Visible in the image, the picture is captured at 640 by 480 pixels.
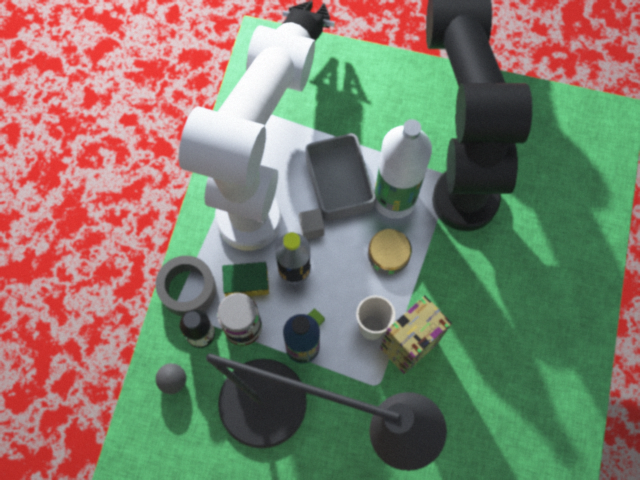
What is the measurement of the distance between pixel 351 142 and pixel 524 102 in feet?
1.404

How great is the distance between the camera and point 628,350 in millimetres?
2322

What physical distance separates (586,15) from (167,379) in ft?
6.631

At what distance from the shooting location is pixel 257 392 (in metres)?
1.463

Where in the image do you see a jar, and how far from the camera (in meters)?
(240, 319), 1.400 meters

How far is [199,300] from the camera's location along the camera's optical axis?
1.490 meters

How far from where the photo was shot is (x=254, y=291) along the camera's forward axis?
1513mm

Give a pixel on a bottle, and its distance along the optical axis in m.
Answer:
(402,169), 1.377 m

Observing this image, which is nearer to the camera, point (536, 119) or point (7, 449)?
point (536, 119)

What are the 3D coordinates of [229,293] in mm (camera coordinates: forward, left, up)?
(1511, 173, -102)

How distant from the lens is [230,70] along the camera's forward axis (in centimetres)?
171.1

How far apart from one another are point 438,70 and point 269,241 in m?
0.535

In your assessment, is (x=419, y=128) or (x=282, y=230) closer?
(x=419, y=128)

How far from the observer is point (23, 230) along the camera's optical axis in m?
2.441

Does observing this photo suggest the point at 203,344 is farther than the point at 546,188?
No

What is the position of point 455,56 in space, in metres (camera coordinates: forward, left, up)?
(1.429, -0.245, 0.332)

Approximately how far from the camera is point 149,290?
7.803 feet

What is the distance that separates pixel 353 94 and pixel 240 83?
0.410 m

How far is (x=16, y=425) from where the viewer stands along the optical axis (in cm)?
224.5
